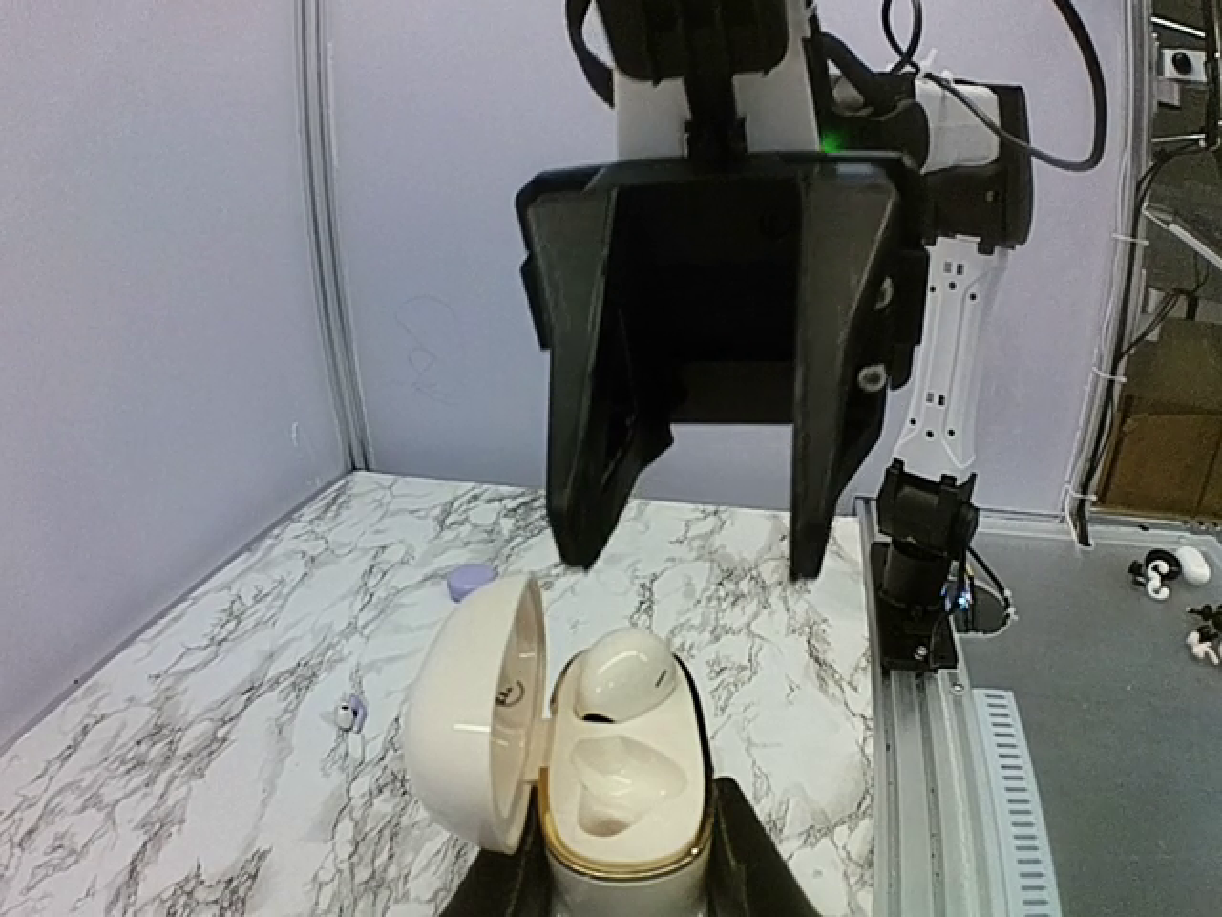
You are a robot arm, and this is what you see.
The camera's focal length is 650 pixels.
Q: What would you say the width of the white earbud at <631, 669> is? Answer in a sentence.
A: It measures about 15 millimeters.
